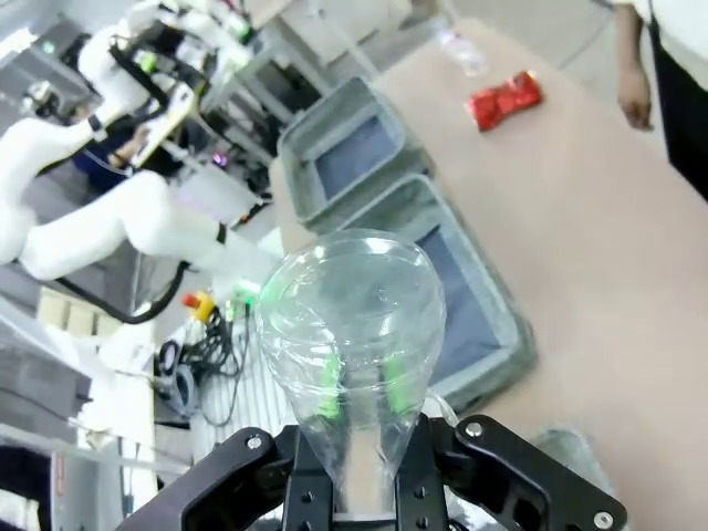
### How much depth separates the point at (367, 250) from the point at (246, 113)?
Options: 450.0 centimetres | 232.1 centimetres | 1690.7 centimetres | 872.2 centimetres
232.1 centimetres

### ok so the point at (253, 56) and the cup at (353, 314), which one is further away from the camera in this shot
Options: the point at (253, 56) | the cup at (353, 314)
the point at (253, 56)

### distance from camera to the point at (258, 487)?
Options: 24.4 centimetres | 5.9 centimetres | 15.2 centimetres | 9.5 centimetres
9.5 centimetres

### How far off is the point at (204, 279) from whoever took this picture?
Options: 158.1 centimetres | 269.5 centimetres
269.5 centimetres

### checking depth order, the point at (125, 429) or the point at (340, 360) nearer the camera?
Options: the point at (340, 360) | the point at (125, 429)
the point at (340, 360)

### Find the real distance, not the image one, between the cup at (353, 314) and the point at (204, 279).
Options: 589.8 centimetres | 132.3 centimetres | 279.3 centimetres | 62.6 centimetres
279.3 centimetres

### In three-dimensional space, how far apart are the point at (258, 487) and the point at (253, 56)?
Options: 416.7 centimetres | 128.4 centimetres | 231.3 centimetres | 71.2 centimetres
231.3 centimetres

